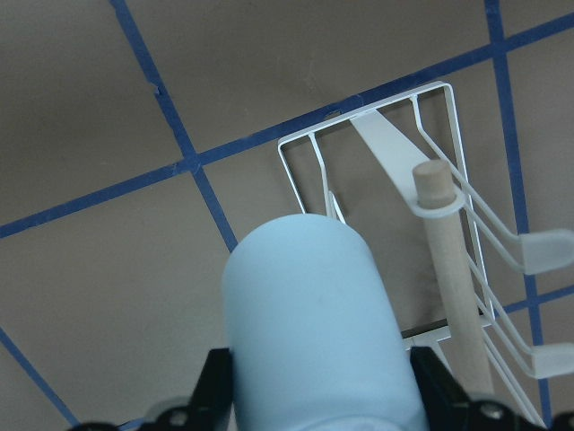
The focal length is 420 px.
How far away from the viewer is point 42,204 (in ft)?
1.098

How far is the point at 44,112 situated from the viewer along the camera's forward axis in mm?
305

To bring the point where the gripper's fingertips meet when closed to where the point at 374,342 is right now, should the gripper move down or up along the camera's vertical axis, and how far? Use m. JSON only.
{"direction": "up", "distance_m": 0.018}

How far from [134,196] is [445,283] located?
252 millimetres

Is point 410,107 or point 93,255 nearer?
point 410,107

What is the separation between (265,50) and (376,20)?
7.9 cm

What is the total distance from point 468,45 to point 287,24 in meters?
0.130

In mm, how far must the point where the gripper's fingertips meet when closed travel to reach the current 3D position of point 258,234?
56

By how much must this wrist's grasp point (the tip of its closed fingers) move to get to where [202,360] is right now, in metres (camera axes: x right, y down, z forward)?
(-0.096, 0.084, 0.247)

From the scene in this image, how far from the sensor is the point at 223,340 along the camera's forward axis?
397mm

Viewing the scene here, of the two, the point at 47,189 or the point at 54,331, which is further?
the point at 54,331

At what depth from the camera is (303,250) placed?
0.155 meters

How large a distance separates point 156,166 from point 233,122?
70 millimetres

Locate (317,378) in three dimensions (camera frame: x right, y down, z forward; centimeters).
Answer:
(0.8, 4.7, 12.0)

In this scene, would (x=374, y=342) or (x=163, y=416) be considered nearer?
(x=163, y=416)

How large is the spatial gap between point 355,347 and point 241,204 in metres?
0.227

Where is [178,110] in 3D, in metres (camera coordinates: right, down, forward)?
(-0.082, -0.077, 0.308)

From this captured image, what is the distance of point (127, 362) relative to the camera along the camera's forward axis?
40.4 cm

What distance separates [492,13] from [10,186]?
0.381 meters

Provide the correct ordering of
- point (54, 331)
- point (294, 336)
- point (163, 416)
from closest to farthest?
point (163, 416) < point (294, 336) < point (54, 331)

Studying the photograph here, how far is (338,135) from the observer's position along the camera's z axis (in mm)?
317

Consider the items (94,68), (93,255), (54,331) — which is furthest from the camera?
(54,331)

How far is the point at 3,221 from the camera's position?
0.340 meters

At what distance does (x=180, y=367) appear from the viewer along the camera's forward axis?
1.344 ft

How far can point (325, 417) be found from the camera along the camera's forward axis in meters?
0.113

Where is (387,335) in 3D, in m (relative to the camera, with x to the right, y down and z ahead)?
(0.032, 0.039, 0.137)

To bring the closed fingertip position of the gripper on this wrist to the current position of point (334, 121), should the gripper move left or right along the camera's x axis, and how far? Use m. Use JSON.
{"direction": "right", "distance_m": 0.022}
